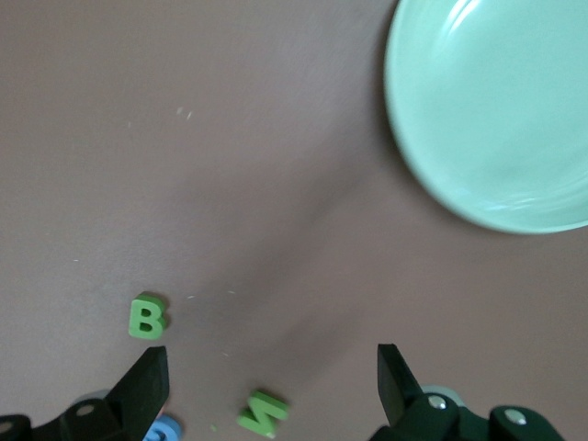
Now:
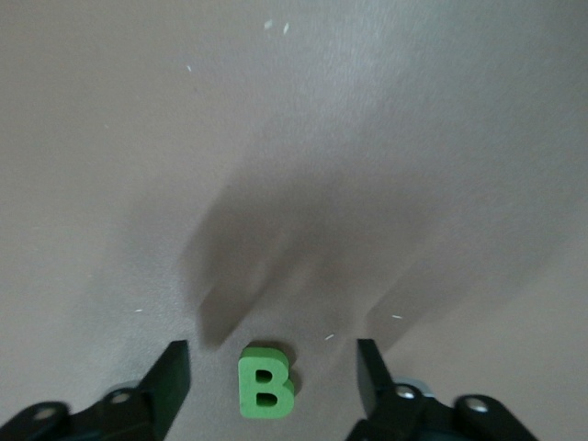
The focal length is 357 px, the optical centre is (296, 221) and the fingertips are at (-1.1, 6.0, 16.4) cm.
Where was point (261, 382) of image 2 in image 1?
[144, 316]
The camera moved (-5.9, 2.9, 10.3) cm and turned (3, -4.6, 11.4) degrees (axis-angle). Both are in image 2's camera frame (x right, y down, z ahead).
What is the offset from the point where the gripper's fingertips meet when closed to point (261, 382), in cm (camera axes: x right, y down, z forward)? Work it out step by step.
Match in image 1: (144, 316)
Lens distortion: small
Without the rotation = (144, 316) rotated by (-3, 4.6, -11.4) degrees = (197, 358)
Disparity in x = 197 − 261 = -64 px
Pixels from centre = 197 − 296 = -99 px
Depth = (focal length × move right − pixels from centre × move ahead) / disparity = (357 × (-5.9) − (-99) × 10.3) / (-64) = (-2106.3 − (-1019.7)) / (-64) = -1086.6 / (-64) = 17.0 cm
Right of the camera = (x − centre x) × depth / focal length = (261 − 296) × 17.0 / 357 = -1.7 cm
Down from the camera = (y − centre y) × depth / focal length = (382 − 221) × 17.0 / 357 = 7.7 cm
From the fingertips = (right, down, depth) − fingertips = (-1.7, 7.7, 17.0) − (-1.1, 6.0, 16.4) = (-0.6, 1.7, 0.6) cm
Between the fingers? maybe
